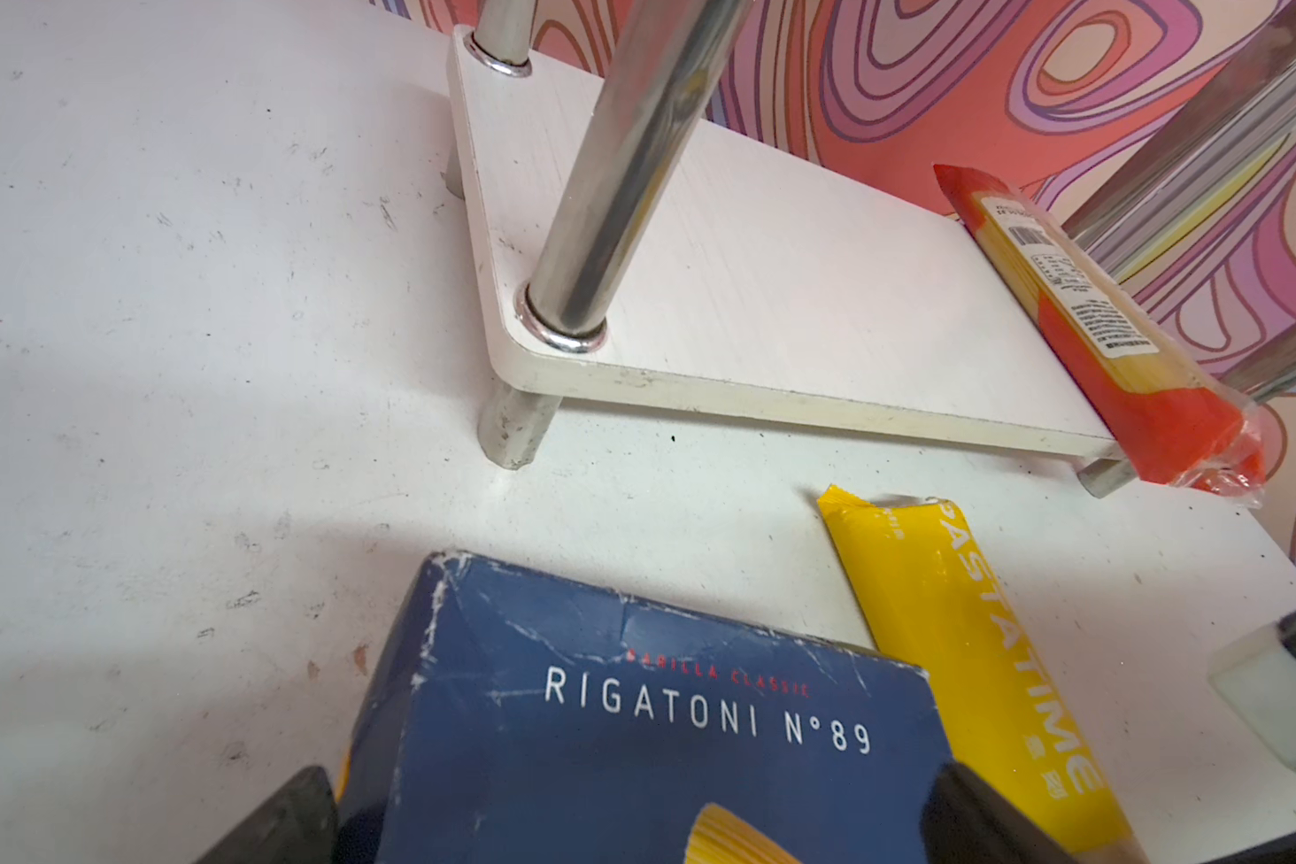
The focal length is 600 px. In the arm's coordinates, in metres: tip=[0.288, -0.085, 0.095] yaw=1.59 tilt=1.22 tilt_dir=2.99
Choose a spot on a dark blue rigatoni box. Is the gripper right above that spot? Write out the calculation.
Dark blue rigatoni box: pixel (636, 783)
Going straight down, the gripper lands at: (576, 835)
Offset right in the image ≈ 0.012 m
Offset up in the image ≈ 0.009 m
Image right, in the arm's axes = (cos(yaw), sin(yaw)) = (cos(1.59), sin(1.59)) = (-0.019, 1.000)
Image up, in the arm's axes = (-sin(yaw), cos(yaw)) = (-1.000, -0.019)
Move = offset right × image right + offset up × image up = 0.012 × (-0.019, 1.000) + 0.009 × (-1.000, -0.019) = (-0.009, 0.012) m
Target = tip + move = (0.288, -0.085) + (-0.009, 0.012) = (0.279, -0.073) m
Length of the move = √((-0.009)² + 0.012²) = 0.015 m
Lined up (within 0.02 m)? 0.015 < 0.02, so yes
